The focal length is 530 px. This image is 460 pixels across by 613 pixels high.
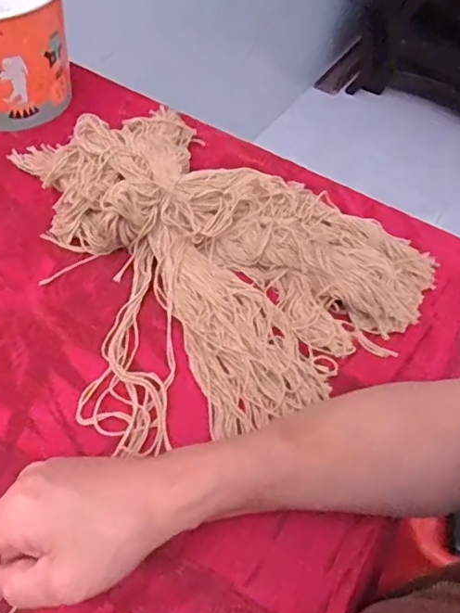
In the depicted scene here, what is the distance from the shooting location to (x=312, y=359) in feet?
1.422

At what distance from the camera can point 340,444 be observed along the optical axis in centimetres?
32.7

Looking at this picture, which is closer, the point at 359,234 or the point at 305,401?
the point at 305,401

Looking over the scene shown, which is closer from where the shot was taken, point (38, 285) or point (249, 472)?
point (249, 472)

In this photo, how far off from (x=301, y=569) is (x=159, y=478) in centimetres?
11.7

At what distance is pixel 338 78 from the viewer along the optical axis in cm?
201.7

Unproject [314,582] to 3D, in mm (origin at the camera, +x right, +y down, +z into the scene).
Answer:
(53, 170, 343)

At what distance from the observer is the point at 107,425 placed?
0.394 m

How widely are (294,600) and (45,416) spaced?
208 mm

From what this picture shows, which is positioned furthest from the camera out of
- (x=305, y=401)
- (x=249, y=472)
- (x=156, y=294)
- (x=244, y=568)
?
(x=156, y=294)

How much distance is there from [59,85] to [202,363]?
37.6 cm

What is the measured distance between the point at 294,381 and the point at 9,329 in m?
0.232

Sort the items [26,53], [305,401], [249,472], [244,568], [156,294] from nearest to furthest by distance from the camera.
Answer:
[249,472] → [244,568] → [305,401] → [156,294] → [26,53]

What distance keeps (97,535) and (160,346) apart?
0.564 ft

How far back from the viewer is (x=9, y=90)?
1.816 ft

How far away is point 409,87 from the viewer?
6.248ft

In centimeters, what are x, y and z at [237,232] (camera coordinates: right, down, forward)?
(0.7, -6.8, 48.3)

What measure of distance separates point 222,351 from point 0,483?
17.4 centimetres

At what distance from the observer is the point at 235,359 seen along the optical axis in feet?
1.385

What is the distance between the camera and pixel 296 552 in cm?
35.9

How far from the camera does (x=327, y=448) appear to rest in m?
0.327

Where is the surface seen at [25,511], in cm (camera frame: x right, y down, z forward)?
(-10.4, 10.4, 29.1)

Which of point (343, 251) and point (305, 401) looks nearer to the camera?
point (305, 401)
